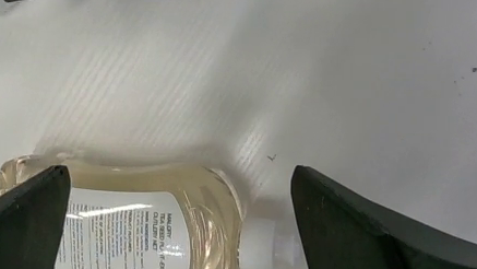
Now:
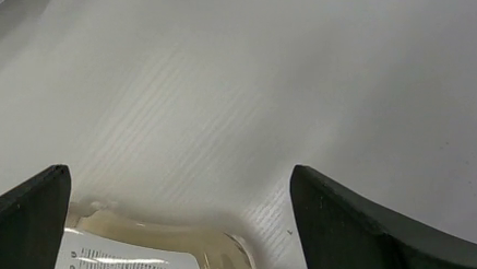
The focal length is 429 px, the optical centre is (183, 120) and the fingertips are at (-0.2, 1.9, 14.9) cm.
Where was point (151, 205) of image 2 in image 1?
[121, 146]
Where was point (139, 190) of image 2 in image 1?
[107, 135]
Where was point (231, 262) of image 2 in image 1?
[212, 195]
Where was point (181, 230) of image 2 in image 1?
[157, 169]
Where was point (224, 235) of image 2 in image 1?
[202, 169]
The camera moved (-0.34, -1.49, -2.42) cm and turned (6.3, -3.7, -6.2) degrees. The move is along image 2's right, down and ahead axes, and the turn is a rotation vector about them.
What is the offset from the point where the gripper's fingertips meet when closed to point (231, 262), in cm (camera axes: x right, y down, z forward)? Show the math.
Same point in image 1: (212, 195)
Lens distortion: small, but the parallax is too slight for a reliable depth
Depth by eye: about 25.5 cm
Right of the camera = (x - centre x) * depth / focal length = (231 - 183) * 25.5 / 429 = 2.9 cm
Down from the camera = (y - centre y) * depth / focal length = (262 - 120) * 25.5 / 429 = 8.4 cm
From the fingertips = (right, down, depth) - fingertips = (2.9, 8.4, 25.5) - (-0.2, 1.9, 14.9) = (3.1, 6.5, 10.6) cm
Would closing now pinch that exact spot? no
